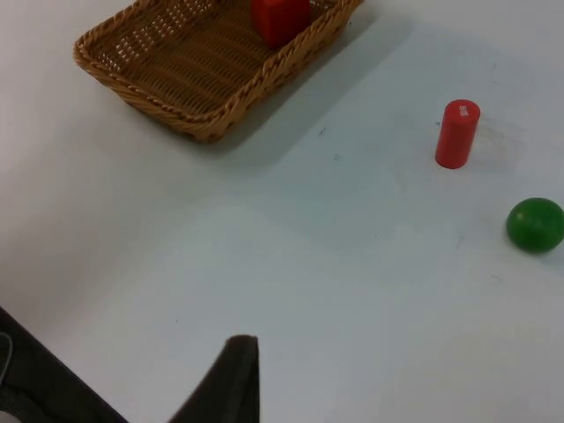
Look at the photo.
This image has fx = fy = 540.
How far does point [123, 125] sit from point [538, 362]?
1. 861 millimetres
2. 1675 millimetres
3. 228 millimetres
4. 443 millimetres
4.
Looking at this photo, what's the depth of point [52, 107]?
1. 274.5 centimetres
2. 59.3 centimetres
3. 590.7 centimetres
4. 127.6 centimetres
2.
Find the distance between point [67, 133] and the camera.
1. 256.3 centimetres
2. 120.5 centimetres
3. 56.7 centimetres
3.
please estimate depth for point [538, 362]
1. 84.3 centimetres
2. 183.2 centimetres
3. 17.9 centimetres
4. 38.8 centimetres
4.
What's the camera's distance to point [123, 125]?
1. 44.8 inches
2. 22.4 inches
2.
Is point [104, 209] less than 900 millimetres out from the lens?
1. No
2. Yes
2.
